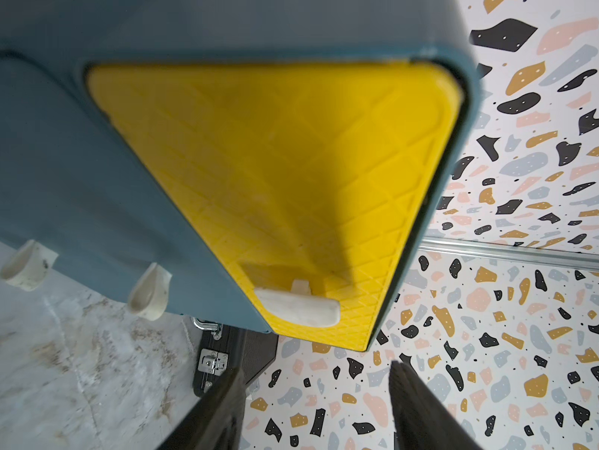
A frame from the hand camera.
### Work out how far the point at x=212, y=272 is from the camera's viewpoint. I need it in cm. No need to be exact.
12 cm.

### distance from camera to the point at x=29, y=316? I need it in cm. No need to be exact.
18 cm.

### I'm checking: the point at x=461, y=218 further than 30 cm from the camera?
Yes.

